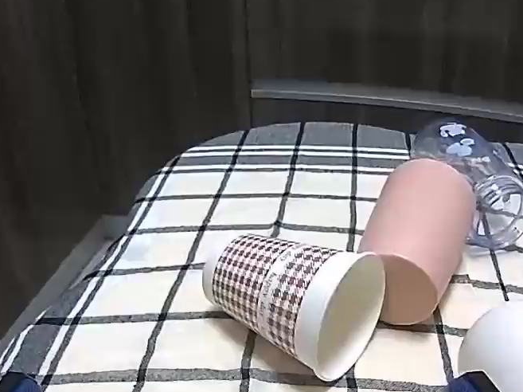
What's your best estimate of how long the plaid paper cup at (314, 302) is (centimetres)?
=> Approximately 10.2 centimeters.
Compute the depth of the plaid paper cup at (314, 302) in camera coordinates. Answer in centimetres.
=> It's about 23.8 centimeters away.
Would a ruler show the plaid paper cup at (314, 302) as wider than 10 centimeters?
=> no
